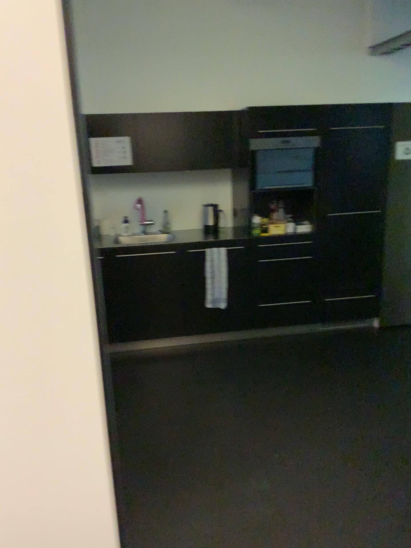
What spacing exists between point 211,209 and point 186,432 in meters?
2.14

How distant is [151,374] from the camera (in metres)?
3.30

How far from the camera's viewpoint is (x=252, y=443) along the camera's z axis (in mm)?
2480

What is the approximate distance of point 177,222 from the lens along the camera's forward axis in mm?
4105

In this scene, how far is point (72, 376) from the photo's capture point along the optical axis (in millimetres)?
758

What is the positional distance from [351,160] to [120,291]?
82.9 inches

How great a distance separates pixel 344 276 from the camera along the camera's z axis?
3832 millimetres

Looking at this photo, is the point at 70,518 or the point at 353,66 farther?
the point at 353,66

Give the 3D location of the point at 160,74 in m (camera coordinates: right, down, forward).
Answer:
(-0.37, -1.62, 3.79)

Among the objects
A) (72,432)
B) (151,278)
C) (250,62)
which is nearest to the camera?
(72,432)

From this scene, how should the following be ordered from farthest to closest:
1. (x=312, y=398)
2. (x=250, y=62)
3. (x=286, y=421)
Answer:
(x=250, y=62) > (x=312, y=398) > (x=286, y=421)

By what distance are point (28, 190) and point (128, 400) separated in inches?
98.5

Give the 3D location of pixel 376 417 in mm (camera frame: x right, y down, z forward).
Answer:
(1010, 877, 2656)

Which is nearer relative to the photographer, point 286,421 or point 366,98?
point 286,421

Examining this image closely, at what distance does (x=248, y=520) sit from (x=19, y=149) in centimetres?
188

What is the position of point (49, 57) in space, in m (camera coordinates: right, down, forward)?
(-0.22, -0.30, 0.64)

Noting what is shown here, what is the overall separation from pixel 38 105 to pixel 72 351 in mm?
385

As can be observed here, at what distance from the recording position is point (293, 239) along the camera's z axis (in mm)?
3709

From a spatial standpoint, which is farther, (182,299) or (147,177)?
(147,177)

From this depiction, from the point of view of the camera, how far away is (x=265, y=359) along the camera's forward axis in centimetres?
348

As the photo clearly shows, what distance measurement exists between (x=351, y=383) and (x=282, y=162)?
1.71 metres

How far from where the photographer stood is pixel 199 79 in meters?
3.84

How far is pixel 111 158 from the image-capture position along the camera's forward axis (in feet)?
11.6
